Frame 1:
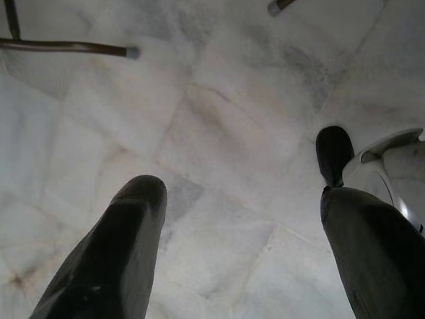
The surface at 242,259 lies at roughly 67.5 centimetres from the camera.
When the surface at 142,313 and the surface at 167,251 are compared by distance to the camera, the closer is the surface at 142,313.
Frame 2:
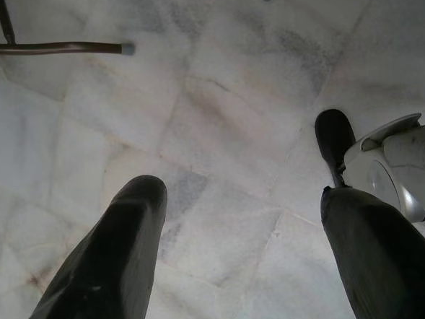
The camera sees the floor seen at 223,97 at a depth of 65.0 centimetres.
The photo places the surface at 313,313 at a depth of 67.3 centimetres.
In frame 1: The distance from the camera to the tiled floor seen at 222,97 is 65.2 centimetres.
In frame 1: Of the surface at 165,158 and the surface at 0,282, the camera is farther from the surface at 0,282.
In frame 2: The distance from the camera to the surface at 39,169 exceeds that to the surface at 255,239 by 12.6 centimetres.
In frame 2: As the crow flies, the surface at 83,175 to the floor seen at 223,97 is 41.7 centimetres.
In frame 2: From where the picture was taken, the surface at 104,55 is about 70.8 centimetres away.
